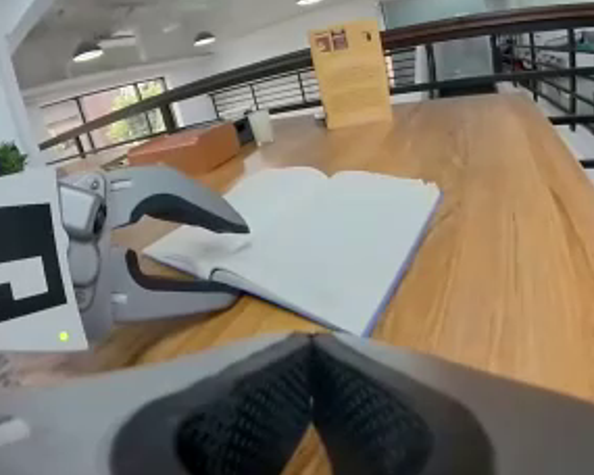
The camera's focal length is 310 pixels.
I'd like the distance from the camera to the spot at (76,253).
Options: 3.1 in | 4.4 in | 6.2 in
6.2 in
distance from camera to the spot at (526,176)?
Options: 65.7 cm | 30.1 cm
30.1 cm
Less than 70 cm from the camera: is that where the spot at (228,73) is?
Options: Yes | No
No
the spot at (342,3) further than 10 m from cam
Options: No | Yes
No
